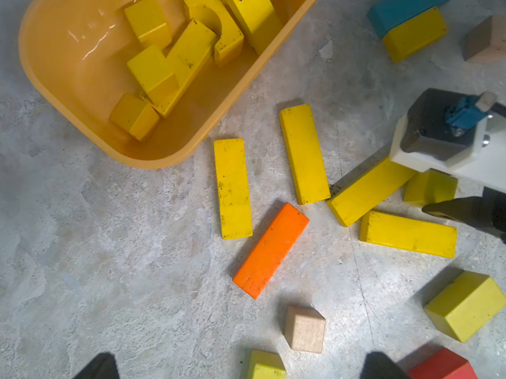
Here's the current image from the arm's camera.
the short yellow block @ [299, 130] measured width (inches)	1.3
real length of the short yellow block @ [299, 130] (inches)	3.5
